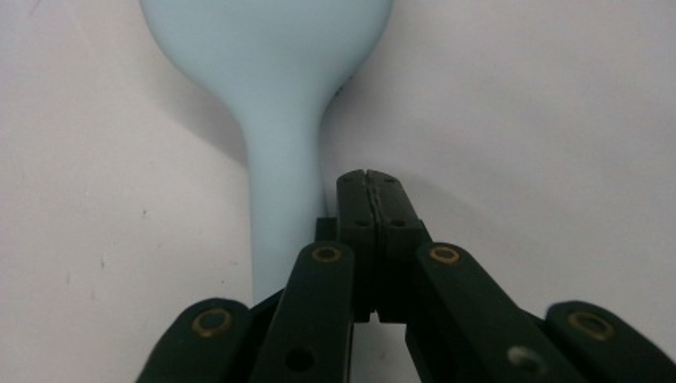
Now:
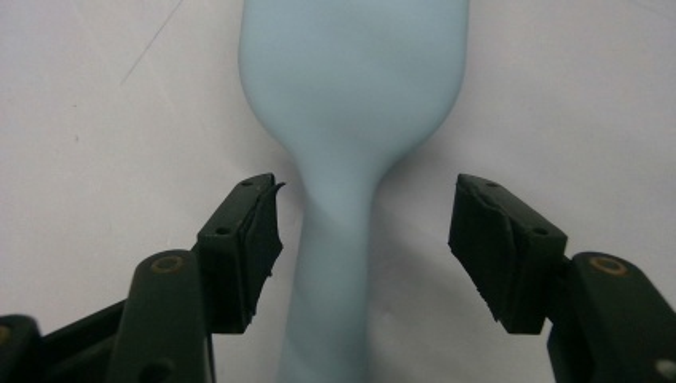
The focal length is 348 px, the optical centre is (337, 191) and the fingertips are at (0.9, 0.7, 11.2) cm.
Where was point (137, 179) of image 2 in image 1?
[52, 124]
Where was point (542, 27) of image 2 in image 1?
out of view
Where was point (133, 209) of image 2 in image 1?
[48, 157]
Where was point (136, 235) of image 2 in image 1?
[52, 184]
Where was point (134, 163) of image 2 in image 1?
[48, 106]
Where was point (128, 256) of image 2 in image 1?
[42, 207]
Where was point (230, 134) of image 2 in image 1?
[155, 76]
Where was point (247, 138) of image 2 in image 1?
[175, 80]
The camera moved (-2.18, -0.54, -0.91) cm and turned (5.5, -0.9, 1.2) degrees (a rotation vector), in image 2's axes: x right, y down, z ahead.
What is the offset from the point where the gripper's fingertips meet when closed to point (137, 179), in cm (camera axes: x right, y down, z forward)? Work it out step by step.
Same point in image 1: (52, 124)
Lens distortion: small
Without the rotation = (52, 124) rotated by (-5.5, 0.9, -1.2) degrees = (64, 164)
Shift in x = 64 - 137 = -73 px
Pixels from centre = 64 - 337 = -273 px
Depth = (focal length * move right - pixels from centre * move ahead) / shift = (348 * (-2.18) - (-273) * (-0.91)) / (-73) = (-758.64 - 248.43) / (-73) = -1007.07 / (-73) = 13.8 cm
Right of the camera = (x - centre x) * depth / focal length = (137 - 337) * 13.8 / 348 = -7.9 cm
Down from the camera = (y - centre y) * depth / focal length = (179 - 191) * 13.8 / 348 = -0.5 cm
From the fingertips = (right, down, depth) - fingertips = (-7.9, -0.5, 13.8) - (0.9, 0.7, 11.2) = (-8.8, -1.2, 2.6) cm
Between the fingers? no
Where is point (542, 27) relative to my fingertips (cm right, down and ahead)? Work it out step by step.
Same point in image 1: out of view, so can't triangulate
Depth ~ 14.2 cm
Right of the camera = (x - centre x) * depth / focal length = (542 - 337) * 14.2 / 348 = 8.4 cm
Down from the camera = (y - centre y) * depth / focal length = (27 - 191) * 14.2 / 348 = -6.7 cm
From the fingertips = (right, down, depth) - fingertips = (8.4, -6.7, 14.2) - (0.9, 0.7, 11.2) = (7.5, -7.4, 3.0) cm
Between the fingers? no
